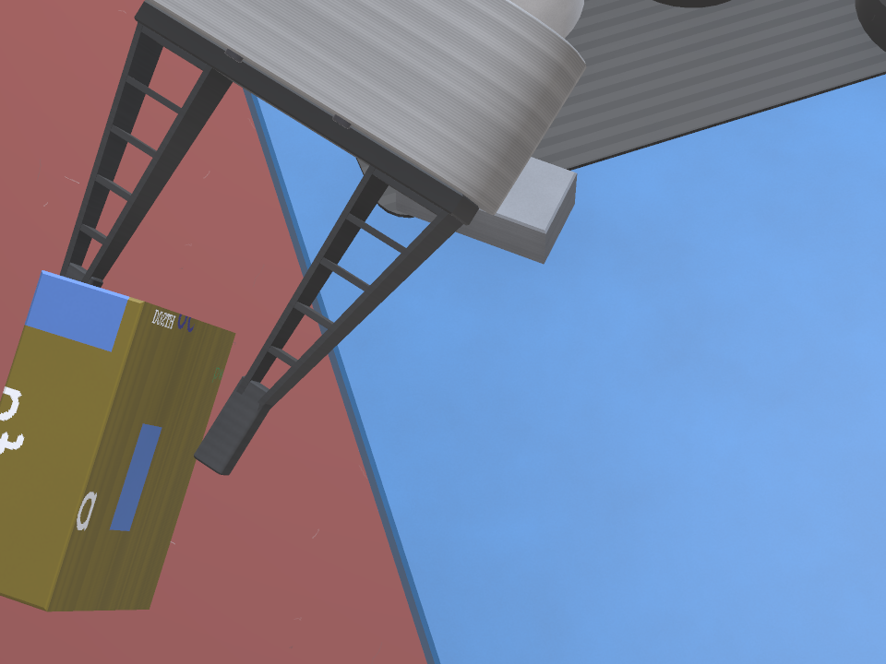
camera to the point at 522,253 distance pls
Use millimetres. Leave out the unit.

1045

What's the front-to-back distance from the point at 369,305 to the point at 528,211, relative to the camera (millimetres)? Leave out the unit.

414

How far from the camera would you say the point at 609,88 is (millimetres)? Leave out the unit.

1098

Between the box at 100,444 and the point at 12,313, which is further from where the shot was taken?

point at 12,313

